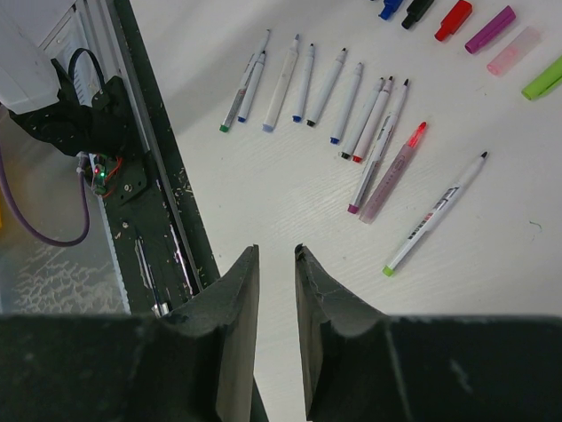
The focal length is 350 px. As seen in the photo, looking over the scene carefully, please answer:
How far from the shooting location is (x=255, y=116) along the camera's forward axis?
0.41m

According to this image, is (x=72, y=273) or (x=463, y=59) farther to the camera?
(x=72, y=273)

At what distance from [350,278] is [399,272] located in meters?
0.05

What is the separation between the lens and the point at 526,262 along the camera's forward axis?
269 mm

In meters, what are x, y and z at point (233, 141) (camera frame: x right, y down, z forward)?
(-0.058, -0.084, 0.420)

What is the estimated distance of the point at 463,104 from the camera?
0.984 feet

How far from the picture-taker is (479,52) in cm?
29.7

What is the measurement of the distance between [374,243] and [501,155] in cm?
12.9

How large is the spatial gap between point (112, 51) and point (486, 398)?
25.79 inches

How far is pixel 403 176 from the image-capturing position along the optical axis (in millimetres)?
319

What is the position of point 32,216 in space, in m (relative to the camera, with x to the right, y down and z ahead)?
(-0.454, 0.010, 0.627)

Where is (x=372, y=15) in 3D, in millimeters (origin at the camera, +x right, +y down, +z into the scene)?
(92, -196, 346)

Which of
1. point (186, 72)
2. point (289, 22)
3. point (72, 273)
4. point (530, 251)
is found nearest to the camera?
point (530, 251)

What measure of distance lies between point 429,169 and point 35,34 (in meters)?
0.74

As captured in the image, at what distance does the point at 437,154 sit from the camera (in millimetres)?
307

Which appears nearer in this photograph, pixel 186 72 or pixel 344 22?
pixel 344 22

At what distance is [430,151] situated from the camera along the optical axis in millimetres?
310

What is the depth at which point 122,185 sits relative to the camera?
1.630ft

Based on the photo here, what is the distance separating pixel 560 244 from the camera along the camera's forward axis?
0.26m

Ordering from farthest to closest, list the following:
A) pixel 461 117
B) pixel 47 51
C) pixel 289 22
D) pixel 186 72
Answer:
1. pixel 47 51
2. pixel 186 72
3. pixel 289 22
4. pixel 461 117

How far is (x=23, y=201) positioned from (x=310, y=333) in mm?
754

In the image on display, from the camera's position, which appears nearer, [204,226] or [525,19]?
[525,19]

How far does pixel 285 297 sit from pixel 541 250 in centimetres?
23.1
